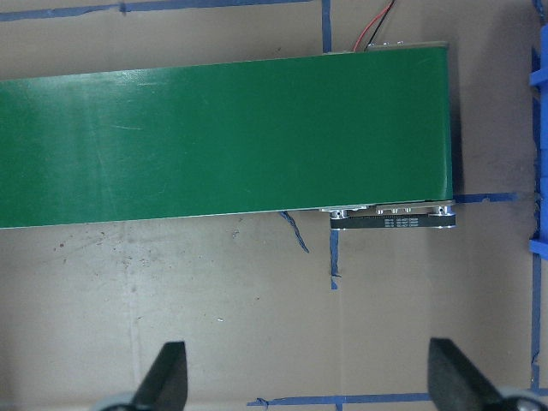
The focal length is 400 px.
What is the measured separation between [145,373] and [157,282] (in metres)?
0.12

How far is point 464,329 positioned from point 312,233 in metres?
0.22

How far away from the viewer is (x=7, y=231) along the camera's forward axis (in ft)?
1.60

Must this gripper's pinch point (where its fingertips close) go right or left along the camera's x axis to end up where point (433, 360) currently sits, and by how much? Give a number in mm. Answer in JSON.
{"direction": "right", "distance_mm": 44}

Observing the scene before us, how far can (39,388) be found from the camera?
19.75 inches

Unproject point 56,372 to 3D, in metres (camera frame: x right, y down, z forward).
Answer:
(-0.276, 0.210, 0.499)

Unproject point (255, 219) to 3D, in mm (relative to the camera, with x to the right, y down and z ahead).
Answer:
(-24, 17, 477)

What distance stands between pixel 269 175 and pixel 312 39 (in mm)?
178

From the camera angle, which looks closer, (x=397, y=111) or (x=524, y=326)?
(x=397, y=111)

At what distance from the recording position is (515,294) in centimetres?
47.5

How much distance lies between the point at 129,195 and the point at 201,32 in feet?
0.68

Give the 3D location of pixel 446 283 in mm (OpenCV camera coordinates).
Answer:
(204, 94, 476)

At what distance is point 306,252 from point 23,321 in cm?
36.3

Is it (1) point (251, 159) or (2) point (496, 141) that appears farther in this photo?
(2) point (496, 141)

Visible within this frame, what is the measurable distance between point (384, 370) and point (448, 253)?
0.533 ft

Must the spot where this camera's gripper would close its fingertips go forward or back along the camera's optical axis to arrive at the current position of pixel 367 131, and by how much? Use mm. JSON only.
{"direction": "forward", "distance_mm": 235}

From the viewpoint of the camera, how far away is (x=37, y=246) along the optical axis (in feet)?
1.60

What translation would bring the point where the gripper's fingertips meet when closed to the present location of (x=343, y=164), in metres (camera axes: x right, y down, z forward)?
(0.056, -0.098, 0.237)

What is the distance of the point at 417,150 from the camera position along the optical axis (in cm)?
39.5

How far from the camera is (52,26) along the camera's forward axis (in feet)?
1.52

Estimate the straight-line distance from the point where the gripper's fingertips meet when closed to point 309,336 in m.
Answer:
0.34

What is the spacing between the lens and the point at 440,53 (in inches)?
15.19

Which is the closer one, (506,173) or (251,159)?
(251,159)

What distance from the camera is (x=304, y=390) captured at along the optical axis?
492mm

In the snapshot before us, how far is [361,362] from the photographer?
1.597 ft
